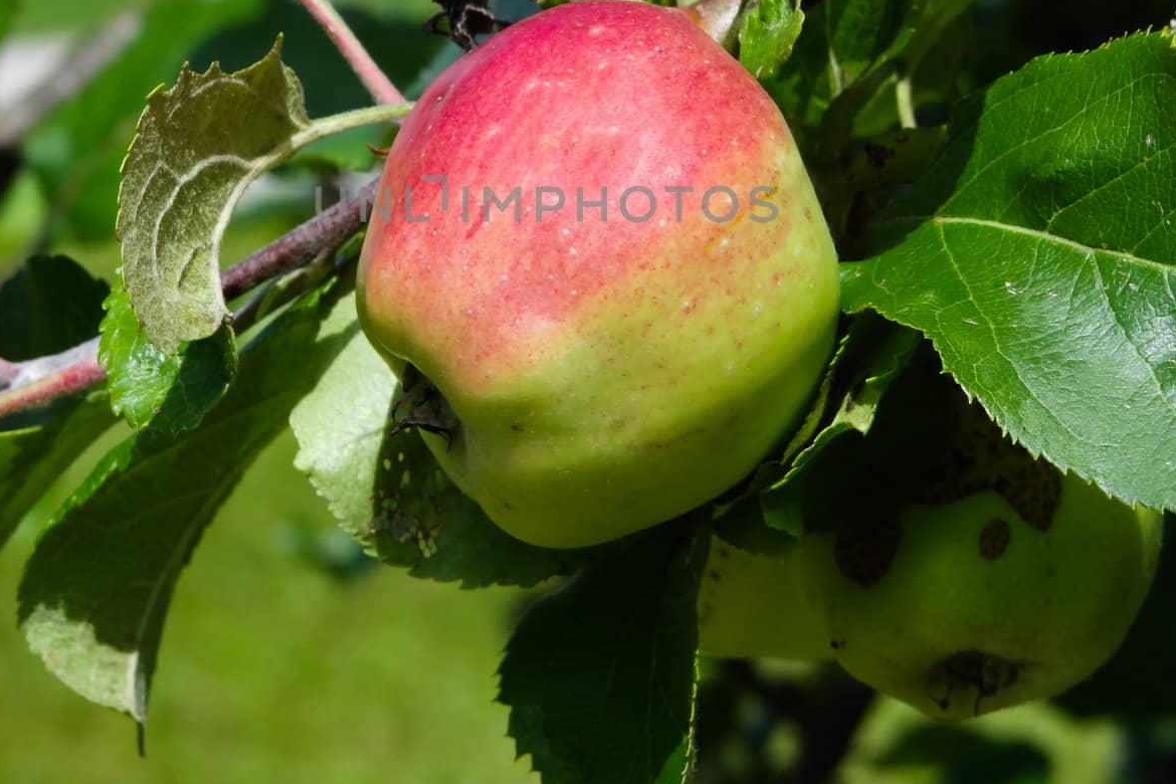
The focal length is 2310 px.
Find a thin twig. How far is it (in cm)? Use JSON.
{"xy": [4, 404], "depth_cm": 31.2}
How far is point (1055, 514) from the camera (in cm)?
31.1
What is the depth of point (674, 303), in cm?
27.9
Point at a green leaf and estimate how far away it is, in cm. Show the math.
Pixel: (167, 512)
Opposite edges: (48, 665), (338, 289)
Span in the image = sqrt((338 - 48)^2 + (665 - 289)^2) = 475 px
Real span ≈ 6.9 cm
Distance = focal length * real span / span in the image = 2310 * 6.9 / 475 = 33.6 cm
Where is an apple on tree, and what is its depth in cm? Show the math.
Pixel: (599, 270)
Opposite edges: (595, 0), (604, 541)
Span in the image = sqrt((604 - 595)^2 + (541 - 0)^2) = 541 px
Real span ≈ 6.6 cm
Distance = focal length * real span / span in the image = 2310 * 6.6 / 541 = 28.2 cm
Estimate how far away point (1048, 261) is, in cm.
28.8
